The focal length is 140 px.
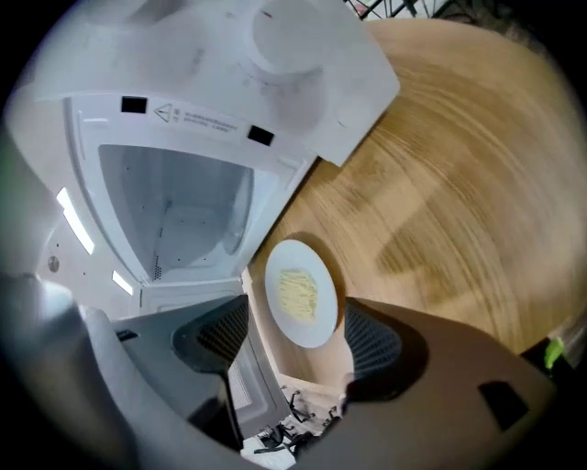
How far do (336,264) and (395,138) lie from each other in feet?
0.452

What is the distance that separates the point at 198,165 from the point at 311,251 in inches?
15.05

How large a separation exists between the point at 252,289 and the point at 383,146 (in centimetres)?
35.0

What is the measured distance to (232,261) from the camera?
11.21 inches

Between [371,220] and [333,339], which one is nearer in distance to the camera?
[371,220]

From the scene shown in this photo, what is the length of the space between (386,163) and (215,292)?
0.376 m

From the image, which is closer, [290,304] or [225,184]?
[290,304]

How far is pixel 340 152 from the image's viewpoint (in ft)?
0.361

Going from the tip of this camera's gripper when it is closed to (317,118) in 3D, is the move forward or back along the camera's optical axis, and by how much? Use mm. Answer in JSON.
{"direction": "back", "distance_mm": 27}

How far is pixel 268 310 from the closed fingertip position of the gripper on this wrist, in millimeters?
187

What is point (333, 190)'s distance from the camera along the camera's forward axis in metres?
0.150

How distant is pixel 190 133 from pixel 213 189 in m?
0.352

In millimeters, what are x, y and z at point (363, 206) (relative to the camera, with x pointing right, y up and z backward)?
(65, 25, -122)

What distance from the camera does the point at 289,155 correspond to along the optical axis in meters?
0.130

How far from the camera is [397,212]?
0.321 ft

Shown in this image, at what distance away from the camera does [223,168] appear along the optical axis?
0.346 m

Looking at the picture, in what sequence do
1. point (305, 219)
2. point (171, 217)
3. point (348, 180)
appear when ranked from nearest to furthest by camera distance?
point (348, 180), point (305, 219), point (171, 217)

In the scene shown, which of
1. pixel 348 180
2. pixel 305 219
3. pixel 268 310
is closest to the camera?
pixel 348 180

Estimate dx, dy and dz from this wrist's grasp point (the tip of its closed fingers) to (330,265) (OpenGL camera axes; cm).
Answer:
(4.8, 1.5, -4.5)

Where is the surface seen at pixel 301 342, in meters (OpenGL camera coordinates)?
(0.010, -0.160, -0.169)

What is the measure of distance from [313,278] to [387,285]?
0.085 meters

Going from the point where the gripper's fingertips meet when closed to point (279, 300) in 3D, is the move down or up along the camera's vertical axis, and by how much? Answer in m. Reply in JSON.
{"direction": "down", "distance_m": 0.061}

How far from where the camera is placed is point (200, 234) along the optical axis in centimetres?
35.4

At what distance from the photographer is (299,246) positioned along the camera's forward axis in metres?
0.174

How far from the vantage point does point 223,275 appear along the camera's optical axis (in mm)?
312

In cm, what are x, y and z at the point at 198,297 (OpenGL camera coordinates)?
(-21.1, -14.4, -25.2)

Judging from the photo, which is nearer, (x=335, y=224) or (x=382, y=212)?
(x=382, y=212)
